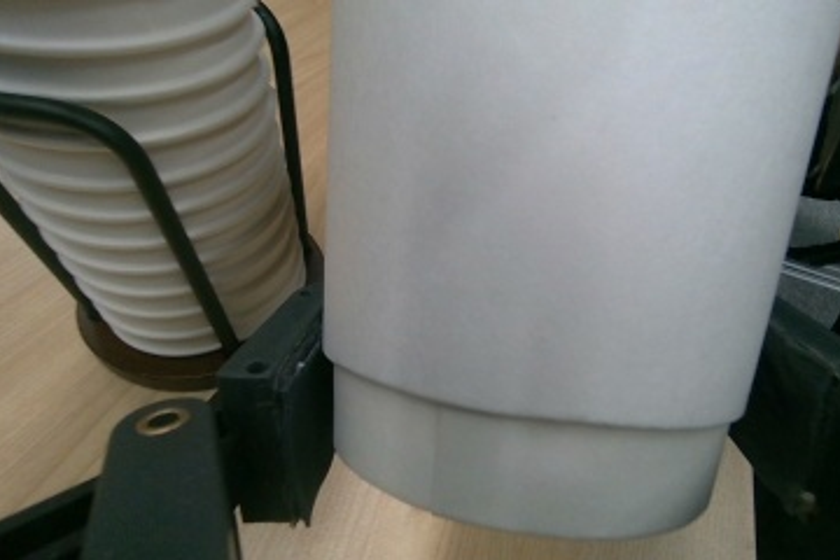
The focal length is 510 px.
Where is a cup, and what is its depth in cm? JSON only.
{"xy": [561, 234], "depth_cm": 5.5}
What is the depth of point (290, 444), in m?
0.070
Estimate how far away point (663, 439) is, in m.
0.063
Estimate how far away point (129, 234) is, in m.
0.161
